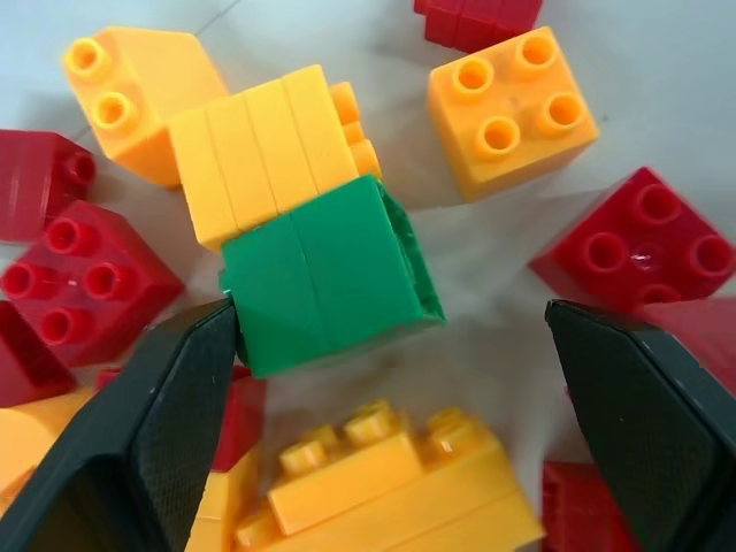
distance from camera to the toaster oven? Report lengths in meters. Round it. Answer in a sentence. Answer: I can't find the toaster oven in this picture.
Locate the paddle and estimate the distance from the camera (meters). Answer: I can't spot any paddle.
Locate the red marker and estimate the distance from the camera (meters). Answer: I'd need a view that shows the red marker, and this one doesn't.
Give the pixel coordinates of a green block. Answer: (328, 275)
